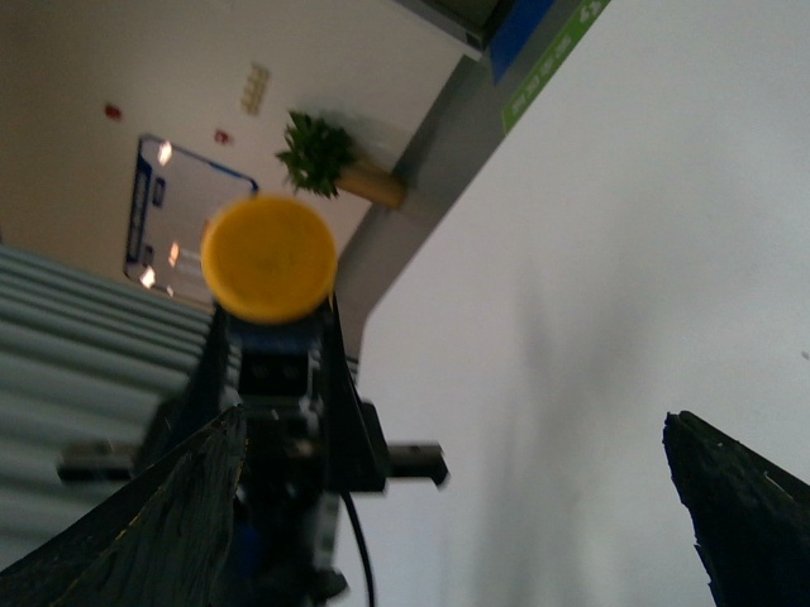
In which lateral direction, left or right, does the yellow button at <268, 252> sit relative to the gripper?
The yellow button at <268, 252>? left.
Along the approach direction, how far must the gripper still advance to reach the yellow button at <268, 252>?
Looks like 1.8 in.
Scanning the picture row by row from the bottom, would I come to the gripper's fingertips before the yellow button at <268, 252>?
Yes.
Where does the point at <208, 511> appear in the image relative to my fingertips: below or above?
The point at <208, 511> appears below the fingertips in the image.
